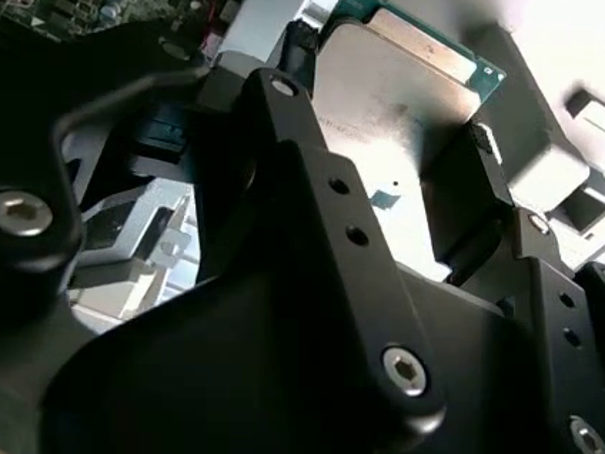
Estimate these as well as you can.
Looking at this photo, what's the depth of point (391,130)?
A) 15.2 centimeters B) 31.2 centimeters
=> A)
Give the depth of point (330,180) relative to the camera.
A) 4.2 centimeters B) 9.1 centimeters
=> B)
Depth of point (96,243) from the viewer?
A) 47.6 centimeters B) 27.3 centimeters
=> B)
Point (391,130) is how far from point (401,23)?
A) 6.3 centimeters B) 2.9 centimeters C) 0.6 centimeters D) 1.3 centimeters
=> B)
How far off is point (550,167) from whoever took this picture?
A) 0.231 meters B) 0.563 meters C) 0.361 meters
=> A)
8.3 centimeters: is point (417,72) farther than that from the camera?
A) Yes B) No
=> A)
